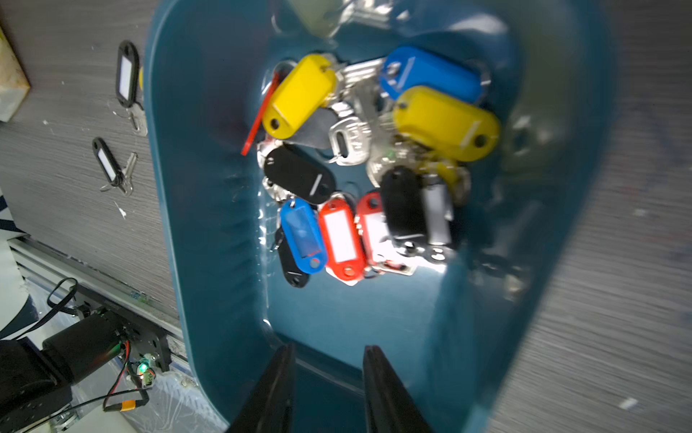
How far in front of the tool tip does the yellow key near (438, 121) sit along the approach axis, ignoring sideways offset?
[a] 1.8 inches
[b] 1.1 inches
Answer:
a
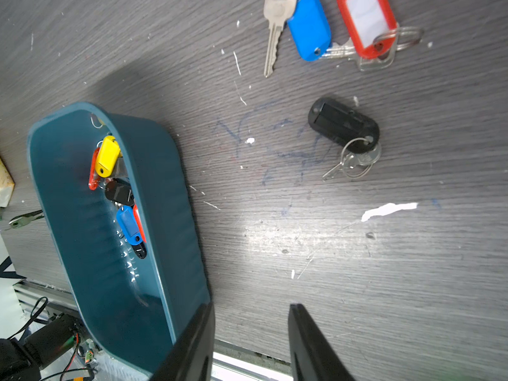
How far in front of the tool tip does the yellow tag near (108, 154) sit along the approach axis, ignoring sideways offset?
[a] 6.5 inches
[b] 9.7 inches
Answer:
a
